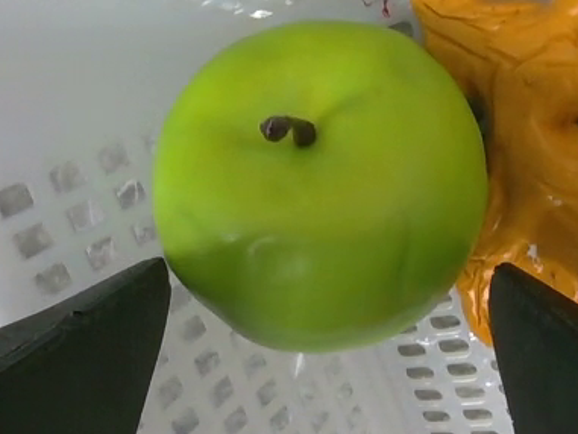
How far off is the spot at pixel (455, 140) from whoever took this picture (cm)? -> Roughly 12.5 cm.
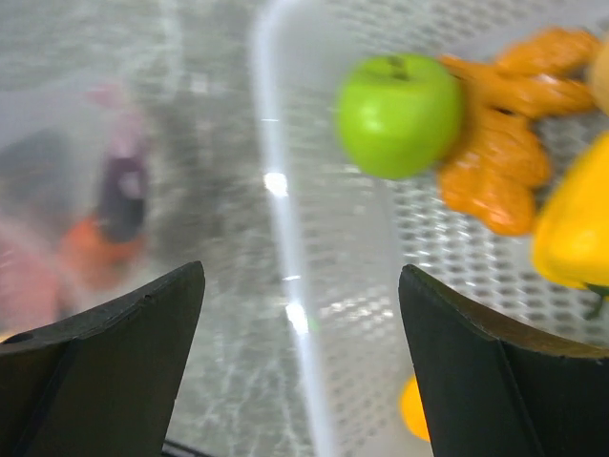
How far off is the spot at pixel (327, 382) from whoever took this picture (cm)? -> Roughly 23.6 cm.
